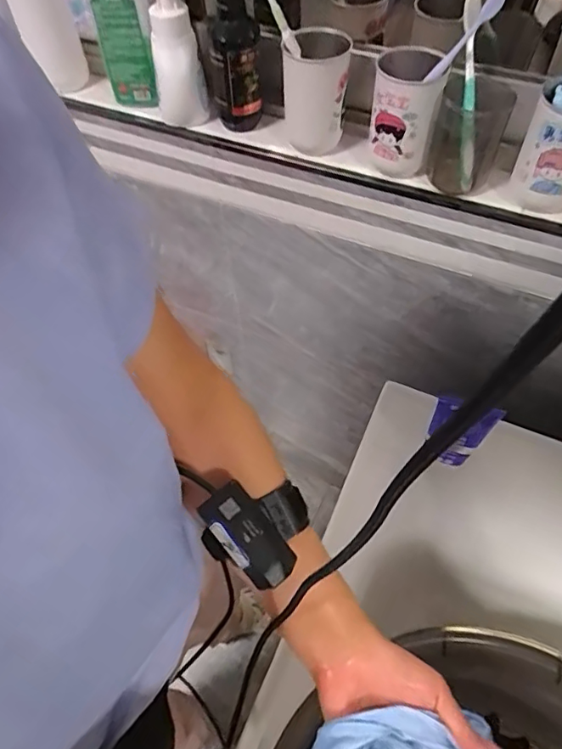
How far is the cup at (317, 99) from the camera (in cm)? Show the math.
Endpoints: (317, 27), (317, 156)
Real size: about 15.5 cm
Size in the image = 156 - 27 = 129 px
Focal length: about 530 px
Distance from the camera = focal length * real size / size in the image = 530 * 15.5 / 129 = 63.7 cm
